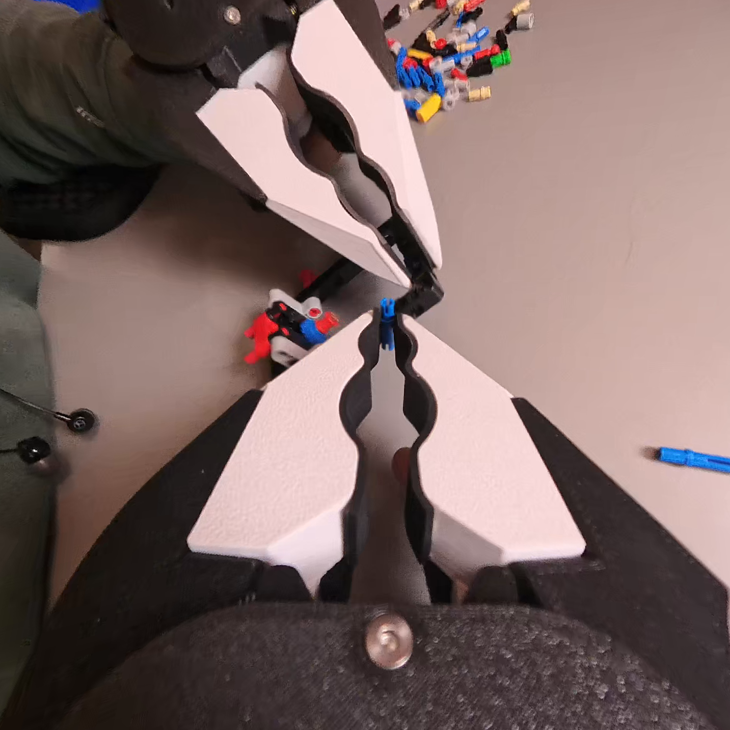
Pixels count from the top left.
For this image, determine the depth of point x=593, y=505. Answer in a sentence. The estimated depth of point x=593, y=505 from the camera is 6.8 centimetres.
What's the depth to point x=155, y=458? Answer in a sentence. Point x=155, y=458 lies at roughly 22.2 centimetres from the camera.
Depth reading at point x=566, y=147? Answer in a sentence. The range from the camera to point x=566, y=147 is 19.7 centimetres.
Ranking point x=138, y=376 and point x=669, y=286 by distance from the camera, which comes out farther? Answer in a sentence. Looking at point x=138, y=376 and point x=669, y=286, the one further back is point x=138, y=376.
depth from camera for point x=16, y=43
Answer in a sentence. Point x=16, y=43 sits 26.8 centimetres from the camera.
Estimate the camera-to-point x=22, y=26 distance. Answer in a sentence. Point x=22, y=26 has a depth from the camera of 26.6 centimetres.
